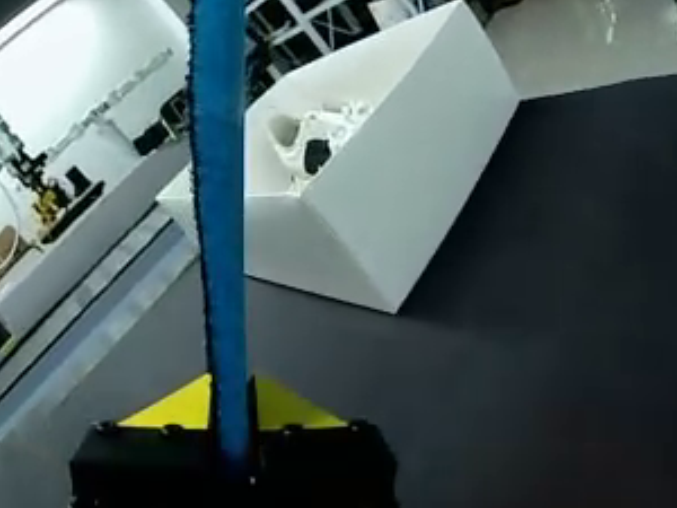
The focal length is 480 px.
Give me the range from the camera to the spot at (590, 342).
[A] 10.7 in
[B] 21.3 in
[A]
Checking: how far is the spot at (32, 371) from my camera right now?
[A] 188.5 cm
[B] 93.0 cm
[B]
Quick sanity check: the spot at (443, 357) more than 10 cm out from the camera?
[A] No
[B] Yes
[B]
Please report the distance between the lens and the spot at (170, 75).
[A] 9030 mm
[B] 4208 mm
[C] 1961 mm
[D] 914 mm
[B]
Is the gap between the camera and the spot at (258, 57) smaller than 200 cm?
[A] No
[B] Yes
[A]
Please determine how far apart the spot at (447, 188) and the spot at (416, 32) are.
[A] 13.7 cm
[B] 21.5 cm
[B]
